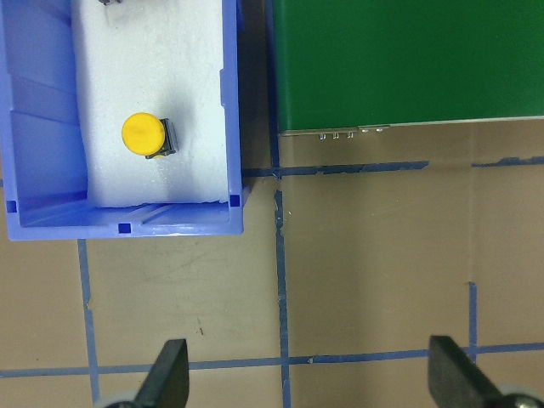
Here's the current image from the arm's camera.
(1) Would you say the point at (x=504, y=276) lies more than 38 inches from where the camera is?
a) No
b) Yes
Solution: a)
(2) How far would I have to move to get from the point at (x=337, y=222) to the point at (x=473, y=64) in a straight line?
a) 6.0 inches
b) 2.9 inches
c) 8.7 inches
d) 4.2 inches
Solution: c)
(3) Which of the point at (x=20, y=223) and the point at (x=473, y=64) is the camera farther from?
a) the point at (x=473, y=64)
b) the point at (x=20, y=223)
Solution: a)
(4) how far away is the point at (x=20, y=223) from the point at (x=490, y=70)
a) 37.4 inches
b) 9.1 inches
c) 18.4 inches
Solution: c)
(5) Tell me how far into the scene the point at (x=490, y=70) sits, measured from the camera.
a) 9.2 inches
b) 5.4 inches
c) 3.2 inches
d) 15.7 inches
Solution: d)
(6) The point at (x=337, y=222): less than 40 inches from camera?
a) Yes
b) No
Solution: a)
